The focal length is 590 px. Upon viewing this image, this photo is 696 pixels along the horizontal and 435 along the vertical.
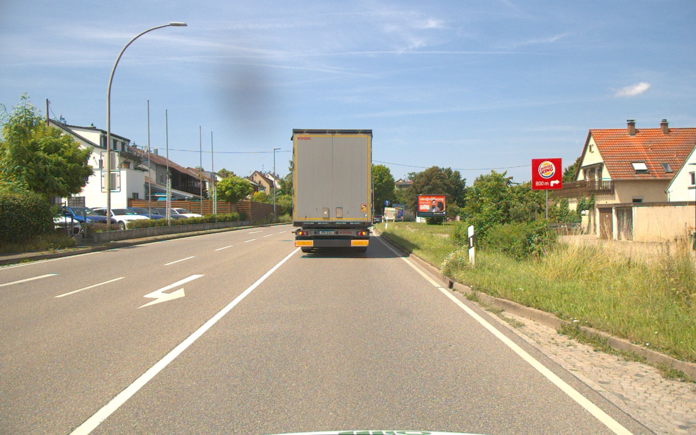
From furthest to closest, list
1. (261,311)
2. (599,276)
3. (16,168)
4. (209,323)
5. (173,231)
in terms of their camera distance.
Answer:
(173,231) → (16,168) → (599,276) → (261,311) → (209,323)

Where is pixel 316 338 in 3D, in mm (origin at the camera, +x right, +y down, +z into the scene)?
(-452, 1442, 7124)

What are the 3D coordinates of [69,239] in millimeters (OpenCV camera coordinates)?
(-10572, 889, 21723)

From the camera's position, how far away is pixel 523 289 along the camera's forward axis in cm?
931

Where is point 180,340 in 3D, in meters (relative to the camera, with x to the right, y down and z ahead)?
(-2.06, 1.44, 6.98)

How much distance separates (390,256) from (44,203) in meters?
12.2

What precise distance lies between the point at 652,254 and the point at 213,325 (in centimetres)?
696

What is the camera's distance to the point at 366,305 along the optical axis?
31.6 feet

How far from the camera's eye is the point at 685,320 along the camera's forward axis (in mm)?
6879

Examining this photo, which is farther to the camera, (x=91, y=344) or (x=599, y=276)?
(x=599, y=276)

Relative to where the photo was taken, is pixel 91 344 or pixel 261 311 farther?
pixel 261 311

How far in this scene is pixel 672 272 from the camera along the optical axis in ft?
27.2

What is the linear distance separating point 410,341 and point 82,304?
18.7 feet

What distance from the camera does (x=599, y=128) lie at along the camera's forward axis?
5568 cm

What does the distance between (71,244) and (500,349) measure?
757 inches

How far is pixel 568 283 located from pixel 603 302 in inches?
60.4

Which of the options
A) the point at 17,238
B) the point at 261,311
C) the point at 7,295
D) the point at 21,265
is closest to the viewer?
the point at 261,311

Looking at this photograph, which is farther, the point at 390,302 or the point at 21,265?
the point at 21,265

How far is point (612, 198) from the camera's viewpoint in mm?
51320

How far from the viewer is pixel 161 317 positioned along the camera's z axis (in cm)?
830

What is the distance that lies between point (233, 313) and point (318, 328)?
1589mm

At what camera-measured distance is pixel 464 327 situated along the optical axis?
779 cm

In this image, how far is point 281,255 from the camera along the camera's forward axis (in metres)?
20.1
